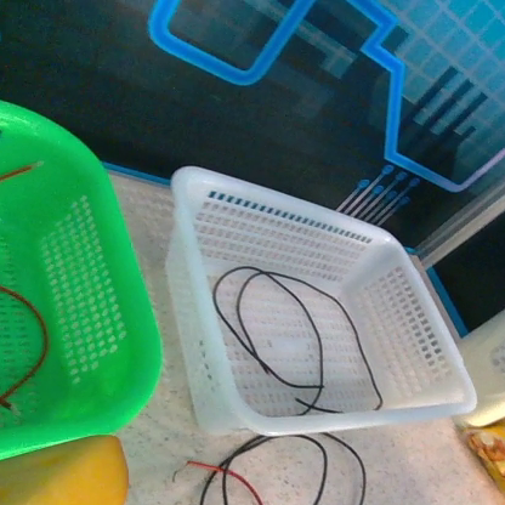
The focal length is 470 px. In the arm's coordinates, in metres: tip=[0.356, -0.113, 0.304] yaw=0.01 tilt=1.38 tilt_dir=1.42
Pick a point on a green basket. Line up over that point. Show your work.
Green basket: at (105, 304)
Where the gripper would land: below the picture
Error right in the picture ≈ -0.033 m
Error up in the picture ≈ 0.197 m
Picture right, in the arm's axes = (cos(yaw), sin(yaw)) = (cos(0.01), sin(0.01)) = (1.000, 0.010)
Picture up, in the arm's axes = (-sin(yaw), cos(yaw)) = (-0.010, 1.000)
Move = error right * picture right + error up * picture up = -0.033 * (1.000, 0.010) + 0.197 * (-0.010, 1.000) = (-0.035, 0.197) m
New position = tip + move = (0.356, -0.113) + (-0.035, 0.197) = (0.321, 0.084) m
Distance to move = sqrt((-0.035)^2 + 0.197^2) = 0.200 m
Lined up to begin with (within 0.02 m)? 0.200 >= 0.02, so no
